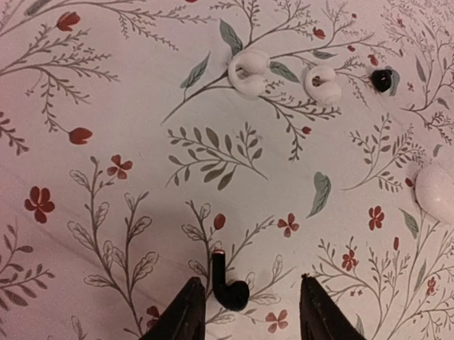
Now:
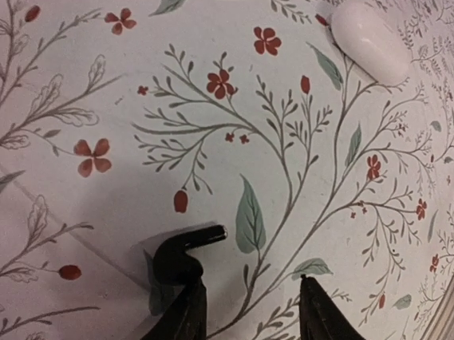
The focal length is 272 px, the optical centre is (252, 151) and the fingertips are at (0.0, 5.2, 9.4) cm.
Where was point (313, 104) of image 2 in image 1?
[399, 256]
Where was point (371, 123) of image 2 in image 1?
[433, 254]
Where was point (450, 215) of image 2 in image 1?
out of view
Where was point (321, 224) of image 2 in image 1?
[395, 332]
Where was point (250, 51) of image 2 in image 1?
[366, 230]
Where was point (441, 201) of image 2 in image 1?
out of view
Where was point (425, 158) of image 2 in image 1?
out of view
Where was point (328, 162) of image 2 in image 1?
[404, 292]
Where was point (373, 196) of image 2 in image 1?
[428, 305]
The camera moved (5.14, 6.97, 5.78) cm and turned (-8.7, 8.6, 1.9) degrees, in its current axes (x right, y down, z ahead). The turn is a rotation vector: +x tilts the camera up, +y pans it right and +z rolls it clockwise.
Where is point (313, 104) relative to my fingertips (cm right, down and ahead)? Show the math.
Same point in image 1: (399, 256)
Lens distortion: too large to triangulate
Depth by eye ≈ 13.4 cm
Right of the camera = (x − centre x) × depth / focal length = (313 − 252) × 13.4 / 272 = 3.0 cm
Down from the camera = (y − centre y) × depth / focal length = (104 − 151) × 13.4 / 272 = -2.3 cm
Offset = (right, down, depth) − fingertips = (3.0, -2.3, 13.4) − (0.0, 5.2, 9.4) = (3.0, -7.5, 4.0) cm
Would closing now pinch that exact spot? no
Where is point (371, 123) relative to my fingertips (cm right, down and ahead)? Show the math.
Same point in image 1: (433, 254)
Lens distortion: too large to triangulate
Depth by eye ≈ 15.7 cm
Right of the camera ≈ 7.4 cm
Down from the camera ≈ -1.7 cm
Offset = (right, down, depth) − fingertips = (7.4, -1.7, 15.7) − (0.0, 5.2, 9.4) = (7.4, -6.9, 6.3) cm
Would closing now pinch that exact spot? no
